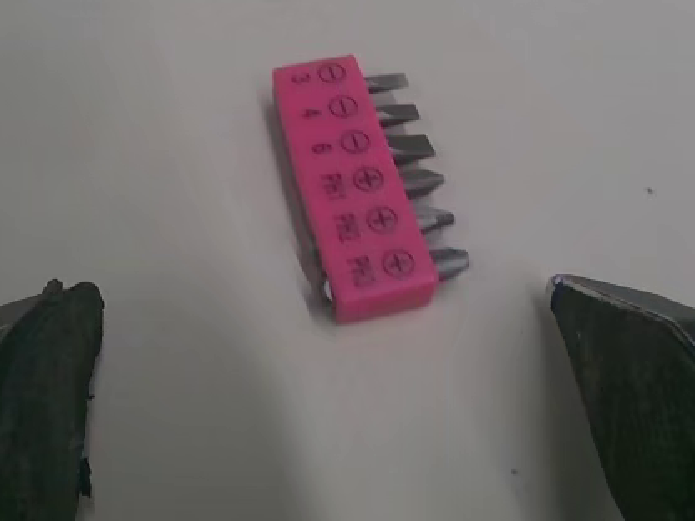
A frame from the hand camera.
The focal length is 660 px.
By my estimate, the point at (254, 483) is 9.2 cm from the camera.
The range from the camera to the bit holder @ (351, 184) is 10.8 cm.
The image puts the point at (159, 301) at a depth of 10.3 cm.
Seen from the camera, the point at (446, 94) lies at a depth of 12.6 cm.
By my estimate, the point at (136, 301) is 10.2 cm from the camera.
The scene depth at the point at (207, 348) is 10.0 cm.
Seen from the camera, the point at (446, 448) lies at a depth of 9.6 cm.
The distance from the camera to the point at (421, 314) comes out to 10.6 cm.
